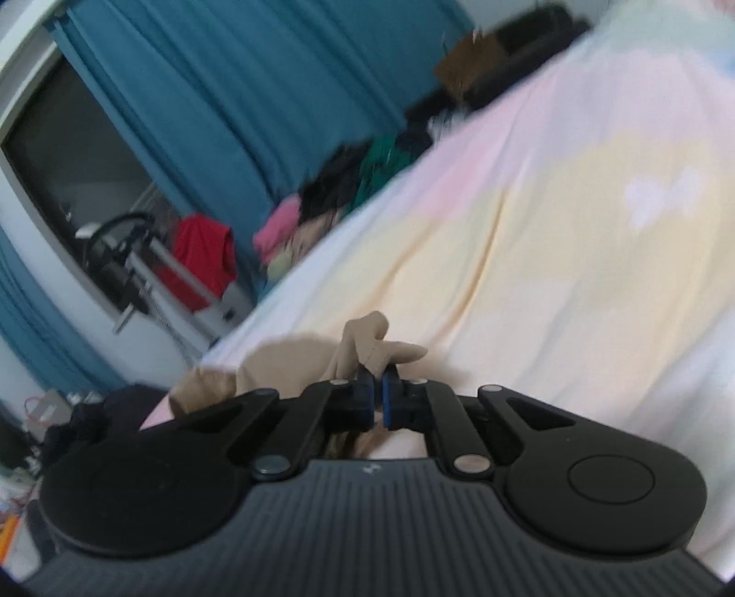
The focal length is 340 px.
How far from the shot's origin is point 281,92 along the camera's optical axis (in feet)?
4.047

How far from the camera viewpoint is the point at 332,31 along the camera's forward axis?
3.872 ft

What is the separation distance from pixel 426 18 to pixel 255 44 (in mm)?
829

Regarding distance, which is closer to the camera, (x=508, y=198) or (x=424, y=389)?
(x=424, y=389)

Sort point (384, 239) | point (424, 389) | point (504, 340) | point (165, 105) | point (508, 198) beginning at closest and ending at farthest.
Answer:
1. point (424, 389)
2. point (504, 340)
3. point (508, 198)
4. point (384, 239)
5. point (165, 105)

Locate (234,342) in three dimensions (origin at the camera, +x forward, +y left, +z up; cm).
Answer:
(42.0, 18.5, -7.4)

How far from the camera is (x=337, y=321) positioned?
265 millimetres

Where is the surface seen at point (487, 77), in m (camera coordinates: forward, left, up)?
(0.746, -0.299, 0.554)

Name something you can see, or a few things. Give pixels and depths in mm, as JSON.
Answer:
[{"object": "pastel sheet", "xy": [551, 257], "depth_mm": 185}]

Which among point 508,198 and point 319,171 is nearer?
point 508,198

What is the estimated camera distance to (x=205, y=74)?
110.7cm

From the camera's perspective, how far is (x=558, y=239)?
190mm

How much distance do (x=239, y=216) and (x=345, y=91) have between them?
70.1 cm

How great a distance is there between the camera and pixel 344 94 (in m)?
1.308

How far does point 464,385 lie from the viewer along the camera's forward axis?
0.546 feet

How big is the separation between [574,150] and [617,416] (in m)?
0.215

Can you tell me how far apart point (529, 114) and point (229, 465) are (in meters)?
0.384

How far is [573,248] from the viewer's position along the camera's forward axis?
0.178 m
